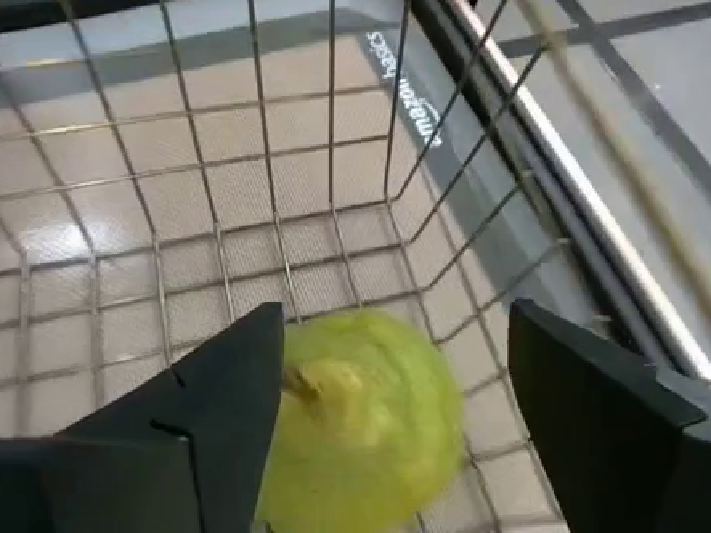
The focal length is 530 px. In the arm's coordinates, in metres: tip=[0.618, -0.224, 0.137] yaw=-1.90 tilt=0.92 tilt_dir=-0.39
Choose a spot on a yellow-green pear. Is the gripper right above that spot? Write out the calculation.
Yellow-green pear: pixel (360, 421)
Going straight down, the gripper lands at: (379, 394)
Gap right in the picture ~ -0.006 m
Gap up in the picture ~ -0.008 m
Picture right, in the arm's axes = (cos(yaw), sin(yaw)) = (cos(-1.90), sin(-1.90)) = (-0.323, -0.946)
Picture up, in the arm's axes = (-sin(yaw), cos(yaw)) = (0.946, -0.323)
Move = gap right * picture right + gap up * picture up = -0.006 * (-0.323, -0.946) + (-0.008) * (0.946, -0.323) = (-0.006, 0.008) m
Target = tip + move = (0.618, -0.224) + (-0.006, 0.008) = (0.612, -0.216) m
Length of the move = sqrt((-0.006)**2 + 0.008**2) = 0.010 m
Lined up (within 0.02 m)? 0.010 < 0.02, so yes
